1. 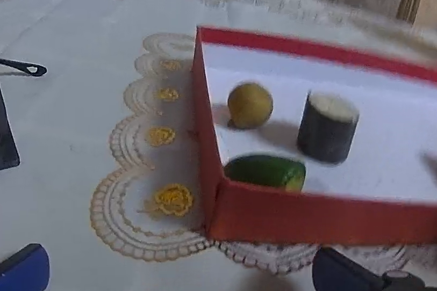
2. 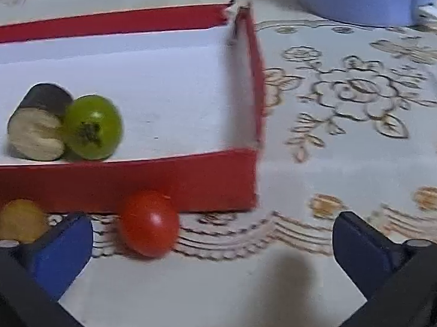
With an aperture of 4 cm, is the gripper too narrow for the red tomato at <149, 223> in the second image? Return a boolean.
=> False
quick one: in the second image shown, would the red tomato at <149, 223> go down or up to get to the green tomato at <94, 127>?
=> Up
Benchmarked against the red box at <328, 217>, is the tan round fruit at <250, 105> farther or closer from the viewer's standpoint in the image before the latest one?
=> Farther
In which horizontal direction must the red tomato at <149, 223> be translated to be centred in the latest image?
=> Right
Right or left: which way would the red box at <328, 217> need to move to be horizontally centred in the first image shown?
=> Left
